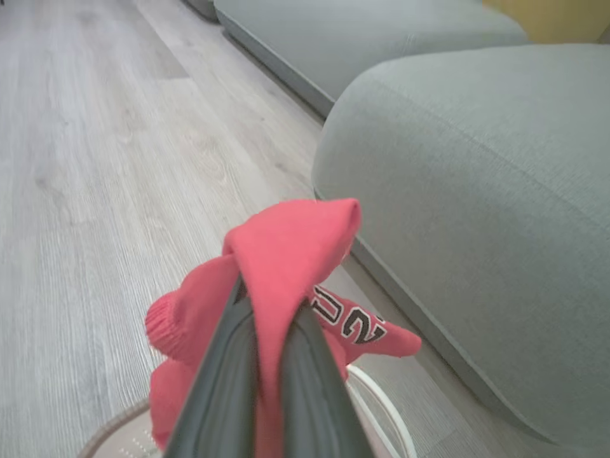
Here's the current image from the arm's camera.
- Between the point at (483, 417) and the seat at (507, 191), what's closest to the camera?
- Weighing the point at (483, 417) against the seat at (507, 191) for camera distance, the nearer is the seat at (507, 191).
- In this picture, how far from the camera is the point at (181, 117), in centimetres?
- Relative to the camera, the point at (181, 117) sits at a depth of 90.1 cm.
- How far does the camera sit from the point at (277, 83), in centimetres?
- The depth of the point at (277, 83) is 116.6 cm.
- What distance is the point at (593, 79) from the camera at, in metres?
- In this image, the depth of the point at (593, 79) is roughly 0.535 m.
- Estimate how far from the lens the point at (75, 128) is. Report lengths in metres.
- The estimated depth of the point at (75, 128) from the camera is 0.780 m.
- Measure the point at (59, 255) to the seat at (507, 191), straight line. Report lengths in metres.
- The straight-line distance between the point at (59, 255) and the seat at (507, 191) is 0.702 m.
